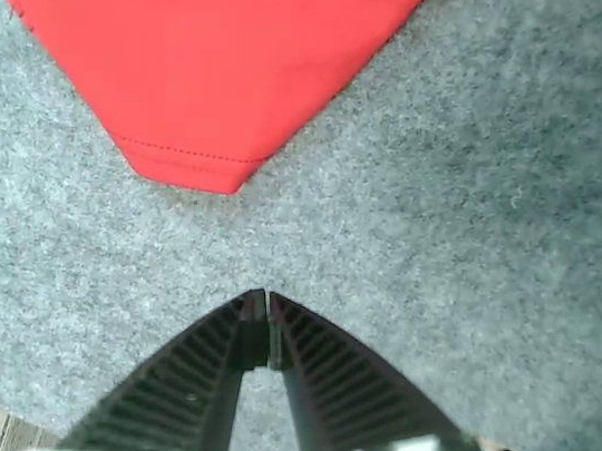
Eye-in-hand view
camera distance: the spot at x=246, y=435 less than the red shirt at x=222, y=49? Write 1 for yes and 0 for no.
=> 0
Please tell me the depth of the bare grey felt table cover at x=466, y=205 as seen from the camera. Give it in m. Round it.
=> 0.20 m
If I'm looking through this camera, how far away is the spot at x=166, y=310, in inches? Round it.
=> 9 in
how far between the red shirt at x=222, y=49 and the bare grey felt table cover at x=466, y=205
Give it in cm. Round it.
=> 11 cm
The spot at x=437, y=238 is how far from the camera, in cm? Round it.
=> 20 cm
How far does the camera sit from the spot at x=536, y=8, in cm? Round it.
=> 18 cm
